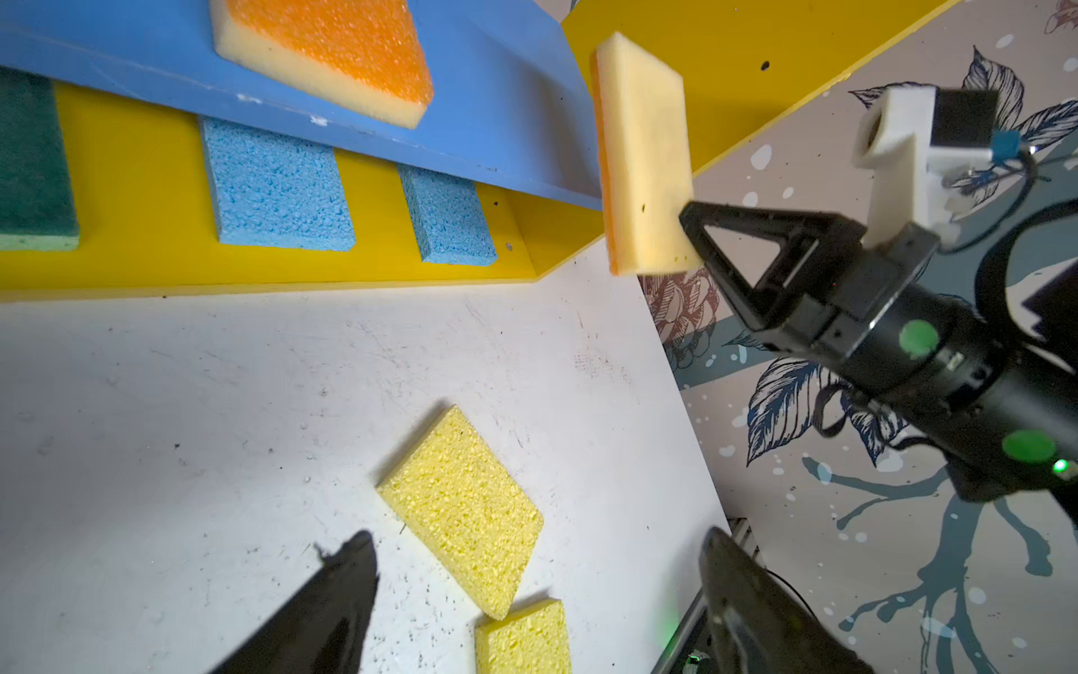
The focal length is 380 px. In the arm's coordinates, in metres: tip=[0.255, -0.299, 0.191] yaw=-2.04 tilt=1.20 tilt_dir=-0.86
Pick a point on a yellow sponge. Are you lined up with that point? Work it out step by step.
Yellow sponge: pixel (455, 495)
Where the gripper would land if lowered straight down: (295, 572)
Error right in the image ≈ 0.085 m
Error up in the image ≈ 0.045 m
Image right, in the arm's axes = (cos(yaw), sin(yaw)) = (cos(-2.04), sin(-2.04)) = (-0.452, -0.892)
Image up, in the arm's axes = (-sin(yaw), cos(yaw)) = (0.892, -0.452)
Move = error right × image right + error up × image up = 0.085 × (-0.452, -0.892) + 0.045 × (0.892, -0.452) = (0.002, -0.096) m
Target = tip + move = (0.255, -0.299) + (0.002, -0.096) = (0.257, -0.395) m
Length of the move = √(0.002² + (-0.096)²) = 0.096 m
Lined up (within 0.02 m)? 0.096 ≥ 0.02, so no
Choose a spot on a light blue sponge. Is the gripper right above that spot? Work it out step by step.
Light blue sponge: pixel (274, 178)
Where the gripper would land if lowered straight down: (295, 572)
Error right in the image ≈ -0.083 m
Error up in the image ≈ 0.199 m
Image right, in the arm's axes = (cos(yaw), sin(yaw)) = (cos(-2.04), sin(-2.04)) = (-0.452, -0.892)
Image up, in the arm's axes = (-sin(yaw), cos(yaw)) = (0.892, -0.452)
Move = error right × image right + error up × image up = -0.083 × (-0.452, -0.892) + 0.199 × (0.892, -0.452) = (0.215, -0.016) m
Target = tip + move = (0.255, -0.299) + (0.215, -0.016) = (0.470, -0.315) m
Length of the move = √(0.215² + (-0.016)²) = 0.216 m
Lined up (within 0.02 m)? 0.216 ≥ 0.02, so no
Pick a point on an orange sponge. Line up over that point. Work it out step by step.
Orange sponge: pixel (342, 50)
Where the gripper would land if lowered straight down: (295, 572)
Error right in the image ≈ -0.078 m (as if seen from straight overhead; perspective puts the point's pixel right of the landing spot)
Error up in the image ≈ 0.141 m
Image right, in the arm's axes = (cos(yaw), sin(yaw)) = (cos(-2.04), sin(-2.04)) = (-0.452, -0.892)
Image up, in the arm's axes = (-sin(yaw), cos(yaw)) = (0.892, -0.452)
Move = error right × image right + error up × image up = -0.078 × (-0.452, -0.892) + 0.141 × (0.892, -0.452) = (0.161, 0.006) m
Target = tip + move = (0.255, -0.299) + (0.161, 0.006) = (0.416, -0.293) m
Length of the move = √(0.161² + 0.006²) = 0.161 m
Lined up before moving (within 0.02 m)? 0.161 ≥ 0.02, so no
